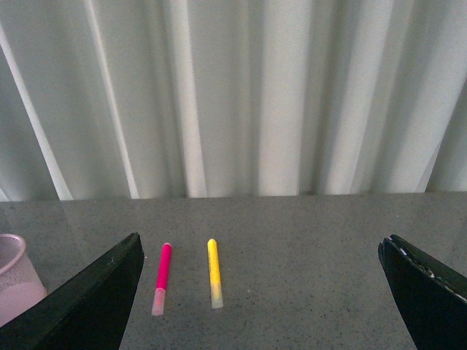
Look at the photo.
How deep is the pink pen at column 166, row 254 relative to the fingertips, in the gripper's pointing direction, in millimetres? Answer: 282
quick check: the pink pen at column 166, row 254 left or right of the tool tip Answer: left
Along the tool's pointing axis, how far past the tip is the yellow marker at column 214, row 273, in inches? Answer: 10
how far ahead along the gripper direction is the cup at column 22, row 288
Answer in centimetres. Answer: 18
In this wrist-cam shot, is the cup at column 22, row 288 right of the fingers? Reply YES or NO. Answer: NO.
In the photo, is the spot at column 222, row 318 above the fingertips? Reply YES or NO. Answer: NO.
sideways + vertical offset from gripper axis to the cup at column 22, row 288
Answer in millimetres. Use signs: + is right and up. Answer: -289, -248
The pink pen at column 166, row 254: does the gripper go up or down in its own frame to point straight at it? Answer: down
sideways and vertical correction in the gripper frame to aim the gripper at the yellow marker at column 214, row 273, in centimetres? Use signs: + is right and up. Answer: -4, -29
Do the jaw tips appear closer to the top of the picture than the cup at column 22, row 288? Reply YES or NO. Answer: YES.
